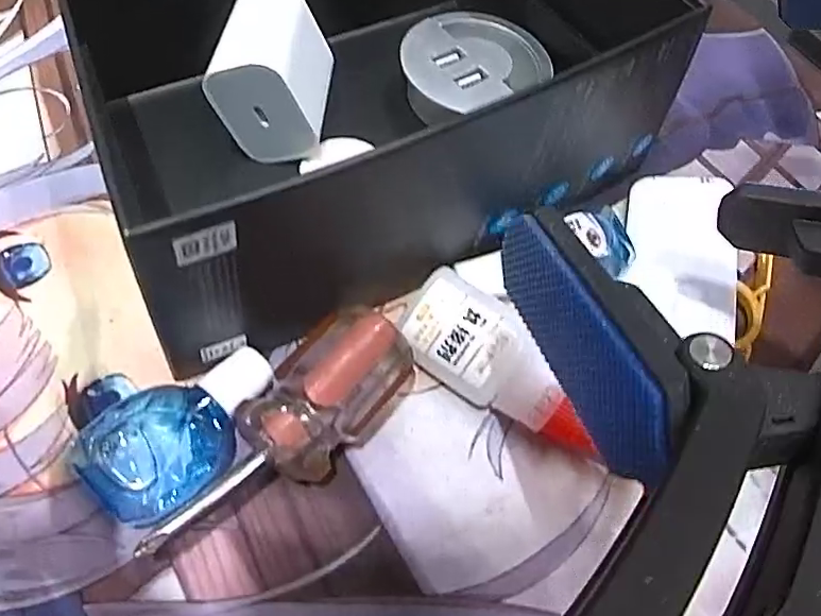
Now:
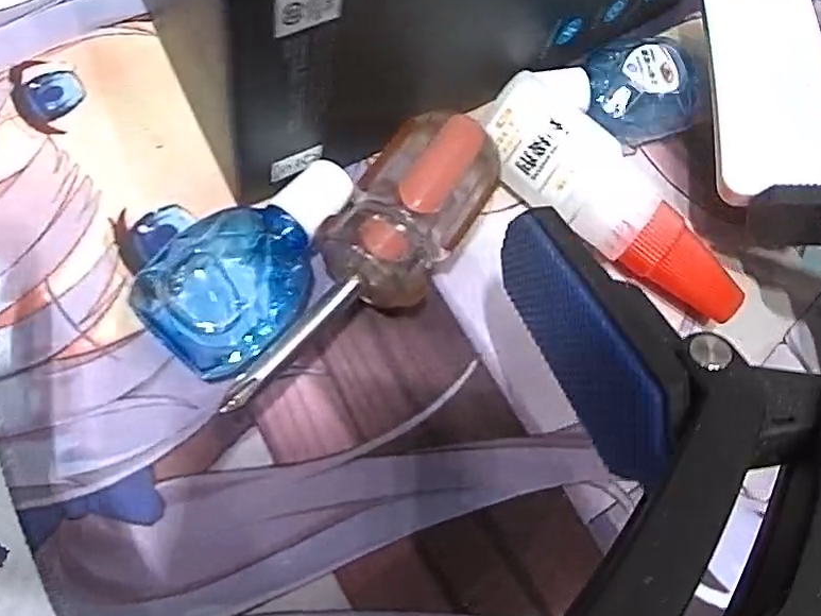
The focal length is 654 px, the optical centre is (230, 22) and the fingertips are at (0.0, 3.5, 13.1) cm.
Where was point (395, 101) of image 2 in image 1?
[318, 295]
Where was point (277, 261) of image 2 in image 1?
[197, 434]
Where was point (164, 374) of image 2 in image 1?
[97, 517]
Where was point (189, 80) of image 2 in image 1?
[134, 268]
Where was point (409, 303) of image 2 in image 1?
[316, 477]
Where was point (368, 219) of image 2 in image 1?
[273, 408]
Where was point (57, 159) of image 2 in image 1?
[22, 325]
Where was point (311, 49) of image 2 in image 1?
[219, 268]
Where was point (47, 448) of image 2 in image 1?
out of view
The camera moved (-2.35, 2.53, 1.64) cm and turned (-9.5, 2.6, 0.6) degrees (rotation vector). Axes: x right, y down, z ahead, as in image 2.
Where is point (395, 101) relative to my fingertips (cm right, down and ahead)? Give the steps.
Match in image 1: (318, 295)
Lens distortion: large, but it mostly cancels out here
Corrected for the turn = (318, 295) rotated by (9.5, -2.6, -0.6) degrees = (286, 173)
Parallax in x = 286 - 395 = -109 px
Pixels from centre = 286 - 230 = 56 px
Depth = (focal length * move right - pixels from centre * move ahead) / parallax = (654 * (-2.35) - 56 * 1.64) / (-109) = (-1536.9 - 91.84) / (-109) = -1628.74 / (-109) = 14.9 cm
Right of the camera = (x - centre x) * depth / focal length = (395 - 230) * 14.9 / 654 = 3.8 cm
Down from the camera = (y - centre y) * depth / focal length = (101 - 22) * 14.9 / 654 = 1.8 cm
From the fingertips = (right, down, depth) - fingertips = (3.8, 1.8, 14.9) - (0.0, 3.5, 13.1) = (3.8, -1.7, 1.8) cm
Would the fingertips close on that exact spot? no
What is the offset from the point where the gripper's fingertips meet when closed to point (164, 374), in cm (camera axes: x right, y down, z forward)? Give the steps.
Match in image 1: (97, 517)
Lens distortion: too large to triangulate
Depth ~ 12.7 cm
Right of the camera ~ -1.4 cm
Down from the camera ~ 7.7 cm
From the fingertips = (right, down, depth) - fingertips = (-1.4, 7.7, 12.7) - (0.0, 3.5, 13.1) = (-1.4, 4.2, -0.4) cm
Would the fingertips close on that exact spot? no
